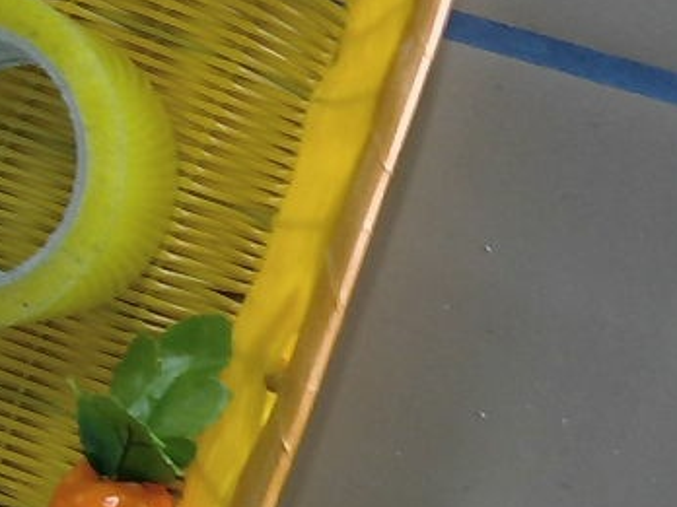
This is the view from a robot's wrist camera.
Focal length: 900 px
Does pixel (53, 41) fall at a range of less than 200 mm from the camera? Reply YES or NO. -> NO
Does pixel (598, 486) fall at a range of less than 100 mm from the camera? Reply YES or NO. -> NO
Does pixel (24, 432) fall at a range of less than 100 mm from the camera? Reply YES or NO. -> NO
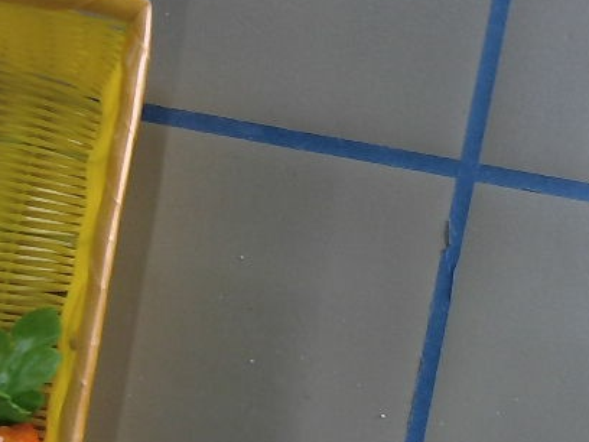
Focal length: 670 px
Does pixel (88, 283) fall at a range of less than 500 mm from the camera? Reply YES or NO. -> YES
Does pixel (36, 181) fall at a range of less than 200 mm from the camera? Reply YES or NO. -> NO
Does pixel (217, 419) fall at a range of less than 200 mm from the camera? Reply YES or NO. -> NO
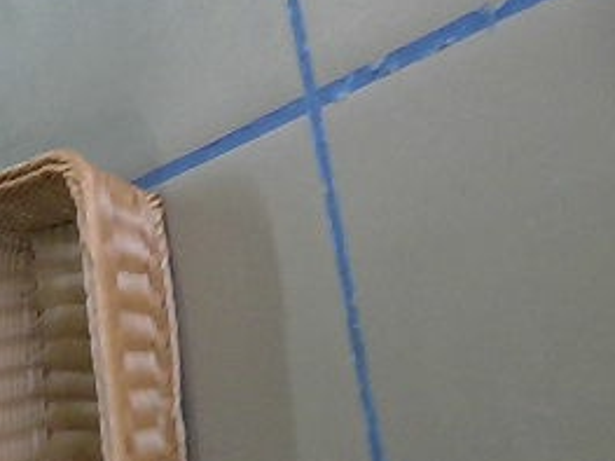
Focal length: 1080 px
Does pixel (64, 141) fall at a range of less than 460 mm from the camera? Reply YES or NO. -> NO
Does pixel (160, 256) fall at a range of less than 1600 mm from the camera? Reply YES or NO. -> YES
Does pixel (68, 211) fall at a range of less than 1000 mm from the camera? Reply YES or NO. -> YES
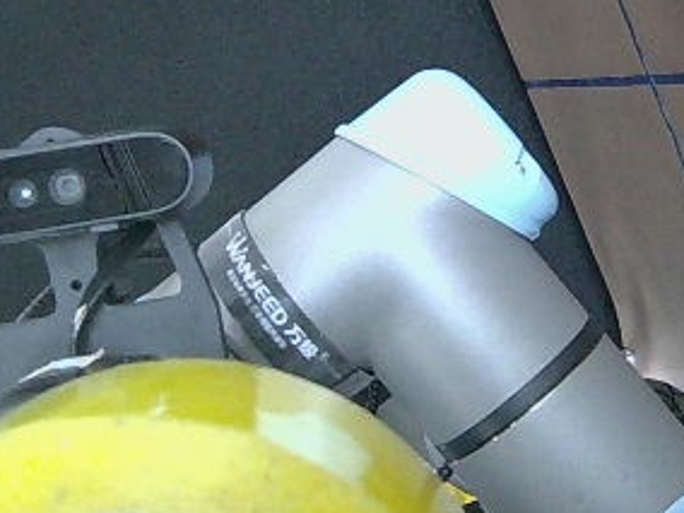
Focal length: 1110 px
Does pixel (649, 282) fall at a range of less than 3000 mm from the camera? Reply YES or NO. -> YES
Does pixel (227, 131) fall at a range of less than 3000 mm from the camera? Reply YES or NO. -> YES
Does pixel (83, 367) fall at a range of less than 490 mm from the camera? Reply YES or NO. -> YES
